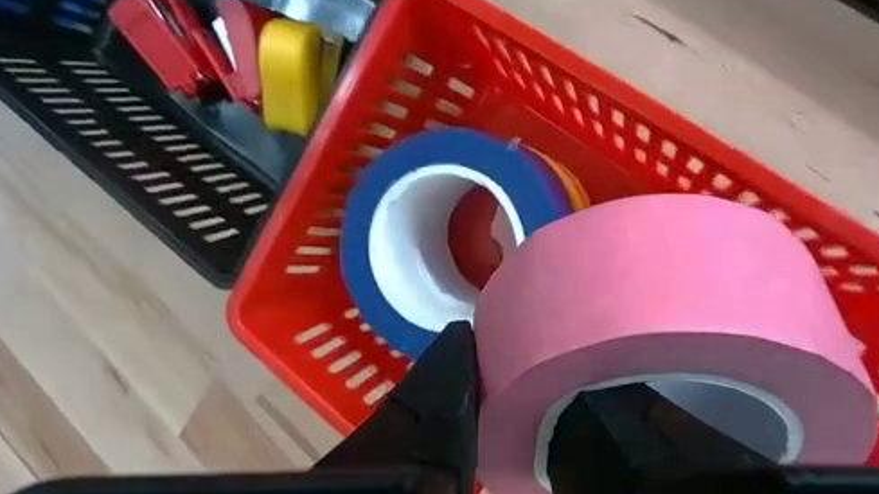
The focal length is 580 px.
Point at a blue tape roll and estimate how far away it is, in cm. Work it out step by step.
Position in the image: (412, 291)
Opposite edges: (359, 306), (509, 146)
Span in pixels = √((509 − 359)² + (306 − 146)²) = 219 px
Actual span ≈ 5.9 cm
Depth = focal length × actual span ÷ span in pixels = 580 × 5.9 ÷ 219 = 15.6 cm
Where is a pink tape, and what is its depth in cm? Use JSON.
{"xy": [664, 291], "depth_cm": 7.6}
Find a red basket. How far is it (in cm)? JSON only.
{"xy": [455, 67], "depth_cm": 17.3}
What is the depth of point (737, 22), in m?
0.168
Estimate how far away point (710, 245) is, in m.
0.081
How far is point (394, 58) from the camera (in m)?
0.152
